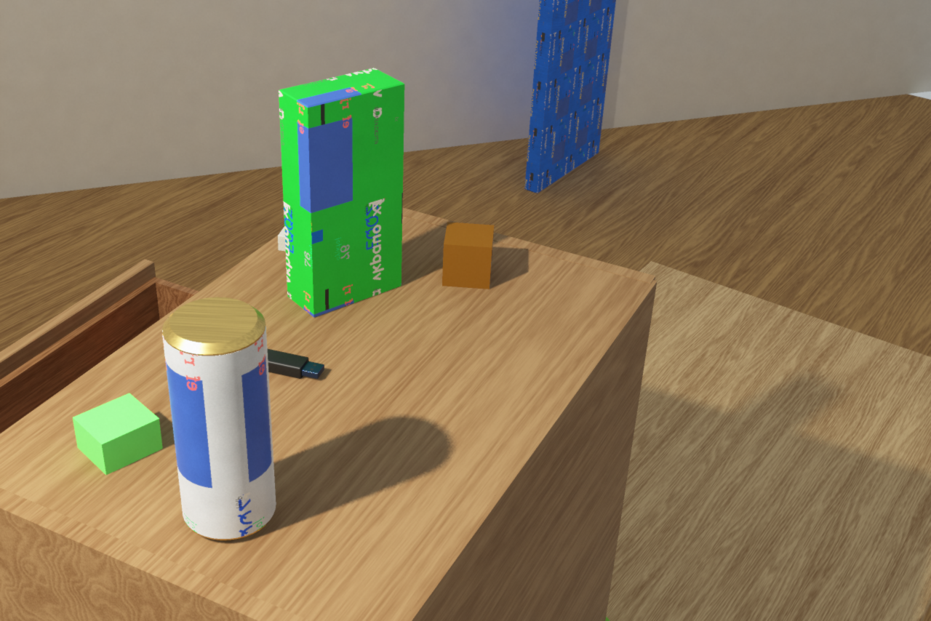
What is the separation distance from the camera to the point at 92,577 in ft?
2.164

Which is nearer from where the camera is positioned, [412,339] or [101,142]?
[412,339]

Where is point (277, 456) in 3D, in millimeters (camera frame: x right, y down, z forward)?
(-117, 91, 721)

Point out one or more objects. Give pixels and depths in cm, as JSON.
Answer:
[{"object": "block", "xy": [118, 433], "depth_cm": 69.6}, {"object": "plug", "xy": [292, 365], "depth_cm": 78.8}]

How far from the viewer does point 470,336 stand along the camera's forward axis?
84.6 cm

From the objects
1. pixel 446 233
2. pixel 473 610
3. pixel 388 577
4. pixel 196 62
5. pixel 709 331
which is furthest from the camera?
pixel 196 62

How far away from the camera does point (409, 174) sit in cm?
404.0

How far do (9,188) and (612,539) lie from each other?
10.483ft

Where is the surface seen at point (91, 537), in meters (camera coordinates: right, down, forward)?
(-0.211, 0.128, 0.652)

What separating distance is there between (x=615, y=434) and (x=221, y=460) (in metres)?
0.410

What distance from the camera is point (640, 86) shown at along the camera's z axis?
4423mm

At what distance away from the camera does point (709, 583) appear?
1413 mm

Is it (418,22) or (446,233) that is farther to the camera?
(418,22)

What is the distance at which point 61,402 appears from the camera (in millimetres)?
758

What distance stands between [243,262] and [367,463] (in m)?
0.271

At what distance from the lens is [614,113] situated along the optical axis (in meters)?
4.444

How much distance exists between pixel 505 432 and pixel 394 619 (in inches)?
6.92

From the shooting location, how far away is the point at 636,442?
164.3 centimetres
